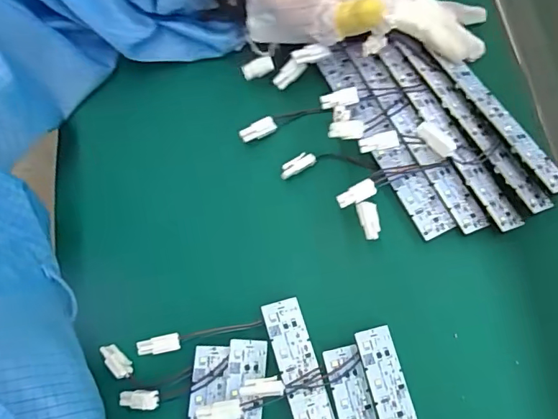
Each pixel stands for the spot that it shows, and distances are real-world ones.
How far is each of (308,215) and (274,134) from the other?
67 mm

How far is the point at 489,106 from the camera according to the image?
1.044 feet

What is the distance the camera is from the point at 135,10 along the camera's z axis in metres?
0.36

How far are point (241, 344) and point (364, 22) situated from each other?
21.4 cm

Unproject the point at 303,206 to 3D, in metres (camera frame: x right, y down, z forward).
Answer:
(0.020, -0.002, 0.357)

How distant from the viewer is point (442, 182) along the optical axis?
316mm

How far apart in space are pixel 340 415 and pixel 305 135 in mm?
200

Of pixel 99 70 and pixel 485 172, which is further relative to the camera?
pixel 99 70

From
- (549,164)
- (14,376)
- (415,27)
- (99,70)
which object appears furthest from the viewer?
(99,70)

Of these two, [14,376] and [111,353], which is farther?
[111,353]

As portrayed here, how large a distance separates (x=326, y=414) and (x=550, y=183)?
20.5 centimetres

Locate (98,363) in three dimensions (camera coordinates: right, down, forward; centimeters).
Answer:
(-11.5, 10.1, 33.4)

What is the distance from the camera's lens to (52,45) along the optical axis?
15.20 inches

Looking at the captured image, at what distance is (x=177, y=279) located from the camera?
355 millimetres

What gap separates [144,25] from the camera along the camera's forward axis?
1.223ft

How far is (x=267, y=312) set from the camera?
1.029 ft

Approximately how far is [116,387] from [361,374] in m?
0.16

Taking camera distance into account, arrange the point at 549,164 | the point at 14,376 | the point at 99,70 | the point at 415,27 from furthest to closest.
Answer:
the point at 99,70 → the point at 415,27 → the point at 549,164 → the point at 14,376

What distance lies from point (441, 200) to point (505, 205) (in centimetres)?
4.3

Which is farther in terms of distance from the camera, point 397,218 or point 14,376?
point 397,218

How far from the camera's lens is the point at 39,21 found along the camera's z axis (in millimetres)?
374

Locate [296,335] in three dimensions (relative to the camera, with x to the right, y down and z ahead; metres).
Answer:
(0.013, 0.082, 0.309)

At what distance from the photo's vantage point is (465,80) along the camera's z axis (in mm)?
332
